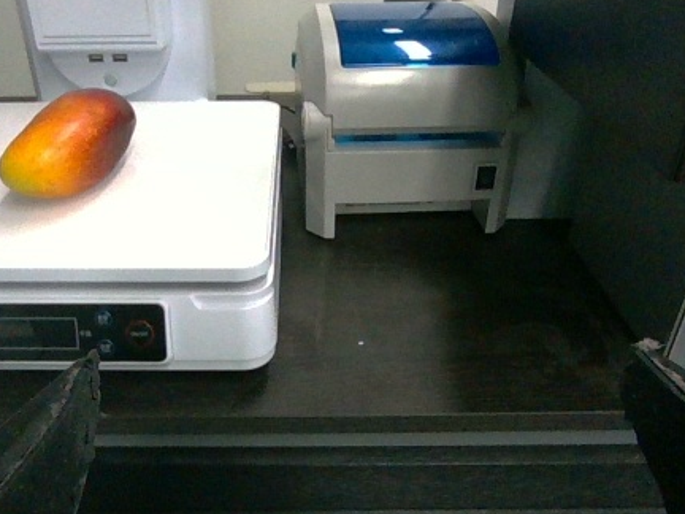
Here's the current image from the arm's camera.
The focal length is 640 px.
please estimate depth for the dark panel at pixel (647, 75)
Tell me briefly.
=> Somewhere near 31 cm.
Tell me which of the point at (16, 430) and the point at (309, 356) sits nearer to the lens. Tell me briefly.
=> The point at (16, 430), it seems.
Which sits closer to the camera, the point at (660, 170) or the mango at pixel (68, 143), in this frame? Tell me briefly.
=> Closer: the point at (660, 170)
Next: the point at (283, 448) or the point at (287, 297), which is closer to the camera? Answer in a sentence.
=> The point at (283, 448) is the nearer one.
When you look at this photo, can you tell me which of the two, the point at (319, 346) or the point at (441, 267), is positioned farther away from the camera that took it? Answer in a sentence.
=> I think the point at (441, 267).
